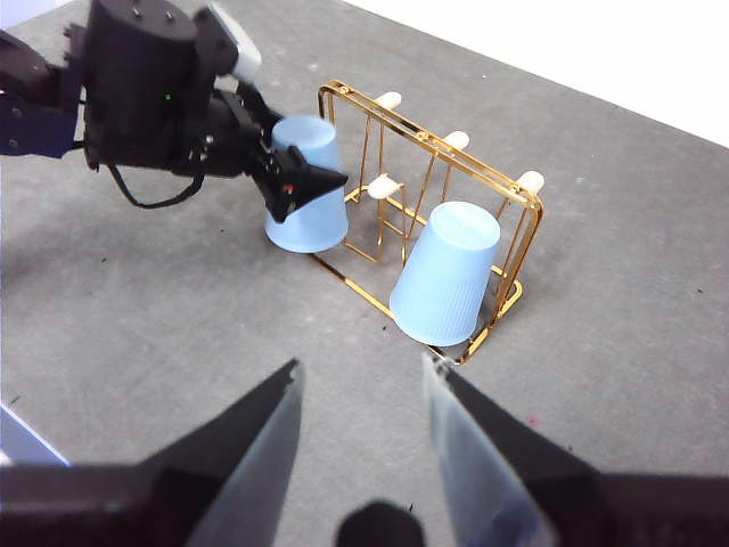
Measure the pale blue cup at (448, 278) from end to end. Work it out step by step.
Physical span ≈ 12.4 cm
Opposite edges: (419, 339), (482, 209)
Apparent span = √((482 - 419)² + (339 - 209)²) = 144 px
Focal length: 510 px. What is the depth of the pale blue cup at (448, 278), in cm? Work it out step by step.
Depth = focal length × physical span / apparent span = 510 × 12.4 / 144 = 43.9 cm
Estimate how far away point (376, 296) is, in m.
0.53
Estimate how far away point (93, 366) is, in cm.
46.1
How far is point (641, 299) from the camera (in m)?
0.55
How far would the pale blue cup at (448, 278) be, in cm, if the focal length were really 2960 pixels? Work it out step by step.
Depth = focal length × physical span / apparent span = 2960 × 12.4 / 144 = 254.9 cm
